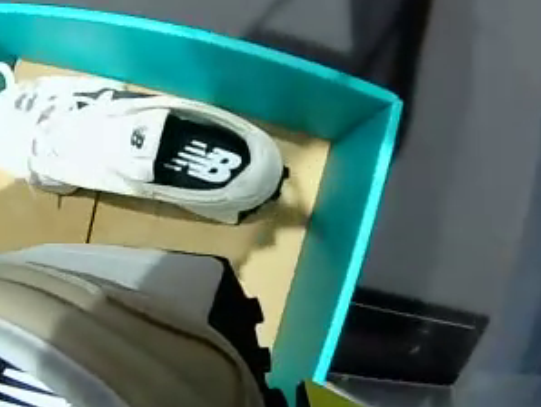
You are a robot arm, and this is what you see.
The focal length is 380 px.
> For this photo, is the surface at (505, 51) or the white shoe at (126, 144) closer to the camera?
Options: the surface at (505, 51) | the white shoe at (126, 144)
the white shoe at (126, 144)
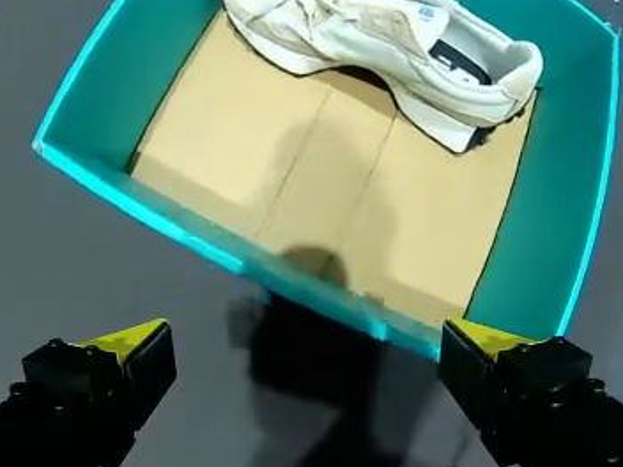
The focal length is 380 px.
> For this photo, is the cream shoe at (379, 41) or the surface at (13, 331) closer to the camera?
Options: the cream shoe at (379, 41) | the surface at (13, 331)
the cream shoe at (379, 41)
